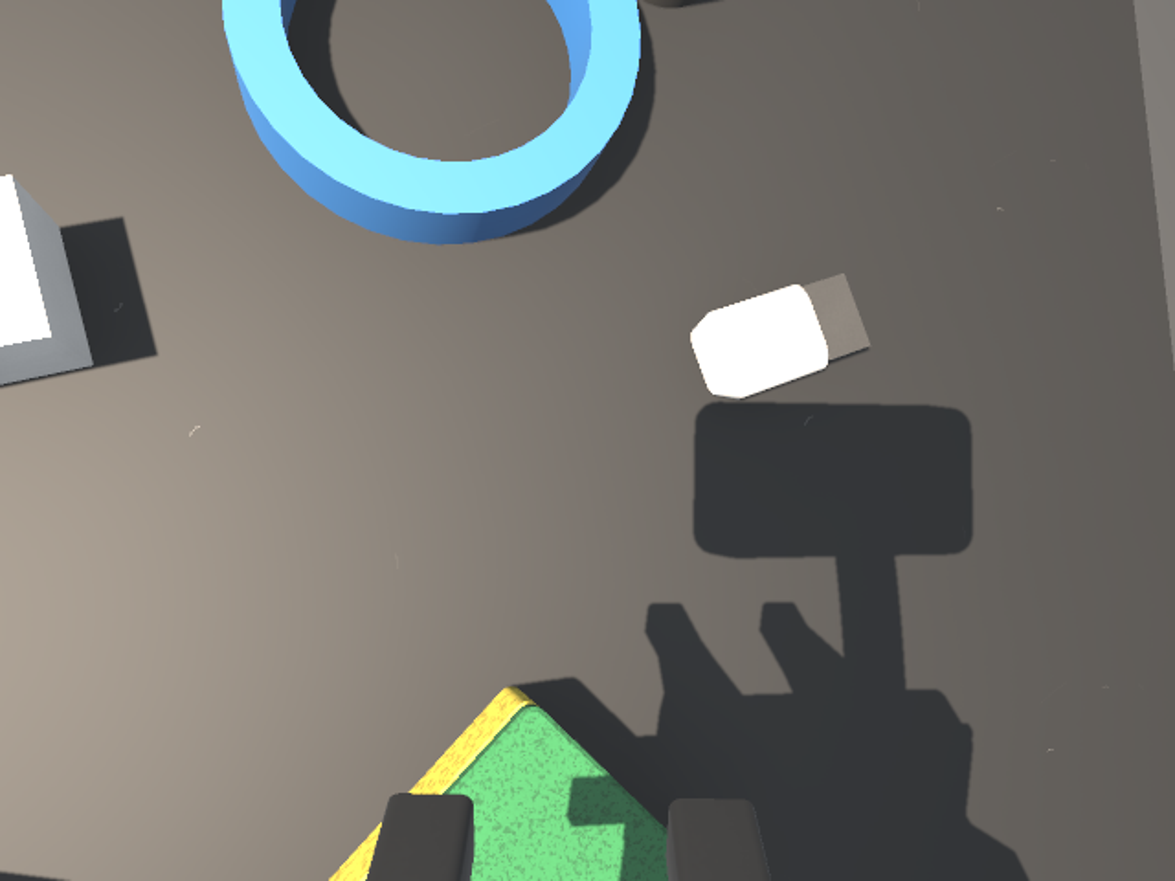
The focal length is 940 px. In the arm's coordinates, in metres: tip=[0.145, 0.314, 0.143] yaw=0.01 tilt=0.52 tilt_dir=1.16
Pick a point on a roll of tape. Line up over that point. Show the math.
Roll of tape: at (434, 188)
Where the gripper would land: (440, 658)
Offset right in the image ≈ -0.007 m
Offset up in the image ≈ 0.113 m
Image right, in the arm's axes = (cos(yaw), sin(yaw)) = (cos(0.01), sin(0.01)) = (1.000, 0.010)
Image up, in the arm's axes = (-sin(yaw), cos(yaw)) = (-0.010, 1.000)
Move = offset right × image right + offset up × image up = -0.007 × (1.000, 0.010) + 0.113 × (-0.010, 1.000) = (-0.008, 0.113) m
New position = tip + move = (0.145, 0.314) + (-0.008, 0.113) = (0.137, 0.427) m
Distance to move = √((-0.008)² + 0.113²) = 0.113 m
Lined up to begin with (within 0.02 m)? 0.113 ≥ 0.02, so no
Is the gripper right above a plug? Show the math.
Plug: at (777, 336)
Where the gripper would land: (440, 658)
Offset right in the image ≈ 0.088 m
Offset up in the image ≈ 0.086 m
Image right, in the arm's axes = (cos(yaw), sin(yaw)) = (cos(0.01), sin(0.01)) = (1.000, 0.010)
Image up, in the arm's axes = (-sin(yaw), cos(yaw)) = (-0.010, 1.000)
Move = offset right × image right + offset up × image up = 0.088 × (1.000, 0.010) + 0.086 × (-0.010, 1.000) = (0.087, 0.087) m
New position = tip + move = (0.145, 0.314) + (0.087, 0.087) = (0.232, 0.401) m
Distance to move = √(0.087² + 0.087²) = 0.123 m
Lined up (within 0.02 m)? 0.123 ≥ 0.02, so no
